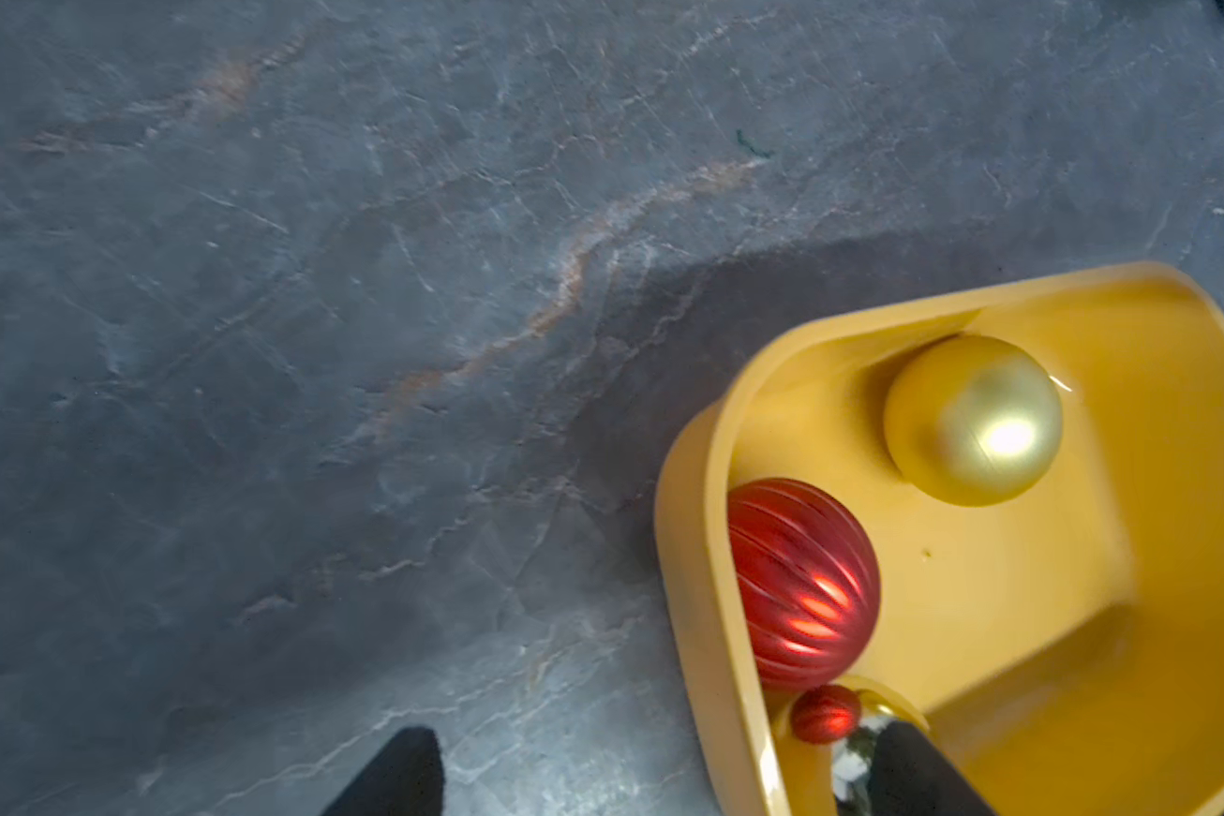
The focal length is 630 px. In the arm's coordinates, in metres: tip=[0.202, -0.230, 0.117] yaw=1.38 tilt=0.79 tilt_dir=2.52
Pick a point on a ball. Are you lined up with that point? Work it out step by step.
Ball: at (975, 420)
Where the gripper would land if lowered vertically: (507, 668)
Offset right in the picture ≈ 0.143 m
Offset up in the picture ≈ 0.071 m
Picture right, in the arm's axes = (cos(yaw), sin(yaw)) = (cos(1.38), sin(1.38)) = (0.190, 0.982)
Picture up, in the arm's axes = (-sin(yaw), cos(yaw)) = (-0.982, 0.190)
Move = offset right · picture right + offset up · picture up = 0.143 · (0.190, 0.982) + 0.071 · (-0.982, 0.190) = (-0.043, 0.154) m
New position = tip + move = (0.202, -0.230) + (-0.043, 0.154) = (0.159, -0.076) m
Length of the move = √((-0.043)² + 0.154²) = 0.160 m
Lined up (within 0.02 m)? 0.160 ≥ 0.02, so no
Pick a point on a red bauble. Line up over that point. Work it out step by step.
Red bauble: at (806, 564)
Where the gripper would land if lowered vertically: (507, 668)
Offset right in the picture ≈ 0.066 m
Offset up in the picture ≈ 0.027 m
Picture right, in the arm's axes = (cos(yaw), sin(yaw)) = (cos(1.38), sin(1.38)) = (0.190, 0.982)
Picture up, in the arm's axes = (-sin(yaw), cos(yaw)) = (-0.982, 0.190)
Move = offset right · picture right + offset up · picture up = 0.066 · (0.190, 0.982) + 0.027 · (-0.982, 0.190) = (-0.014, 0.070) m
New position = tip + move = (0.202, -0.230) + (-0.014, 0.070) = (0.188, -0.160) m
Length of the move = √((-0.014)² + 0.070²) = 0.071 m
Lined up to begin with (within 0.02 m)? 0.071 ≥ 0.02, so no
